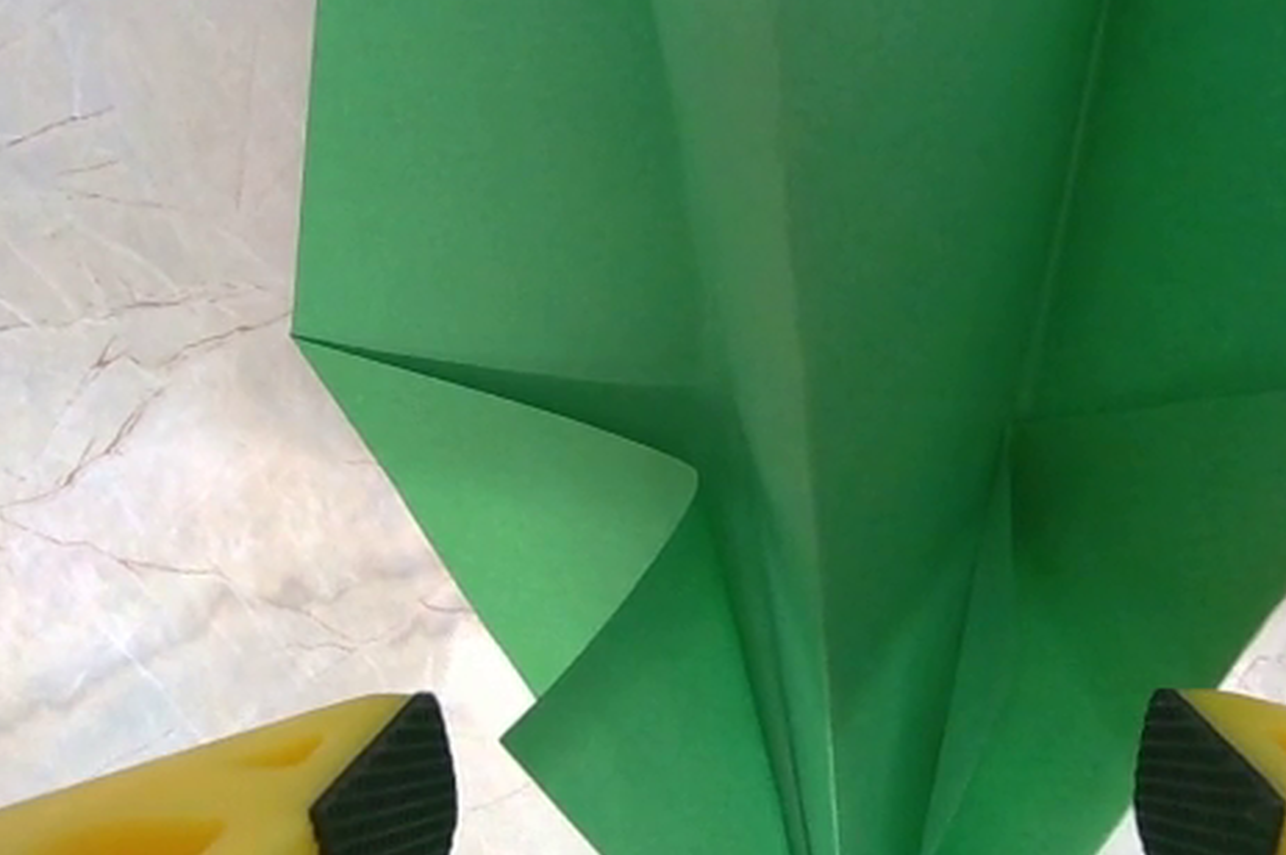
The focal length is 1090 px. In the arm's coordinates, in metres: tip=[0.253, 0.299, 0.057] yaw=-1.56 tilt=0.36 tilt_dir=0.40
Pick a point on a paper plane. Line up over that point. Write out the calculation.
Paper plane: pixel (873, 223)
Spot straight below the gripper: (829, 619)
Offset right in the picture ≈ 0.004 m
Offset up in the picture ≈ 0.044 m
Picture right, in the arm's axes = (cos(yaw), sin(yaw)) = (cos(-1.56), sin(-1.56)) = (0.011, -1.000)
Picture up, in the arm's axes = (-sin(yaw), cos(yaw)) = (1.000, 0.011)
Move = offset right * picture right + offset up * picture up = 0.004 * (0.011, -1.000) + 0.044 * (1.000, 0.011) = (0.044, -0.004) m
New position = tip + move = (0.253, 0.299) + (0.044, -0.004) = (0.297, 0.295) m
Length of the move = sqrt(0.044^2 + (-0.004)^2) = 0.044 m
Already lined up (within 0.02 m)? 0.044 >= 0.02, so no
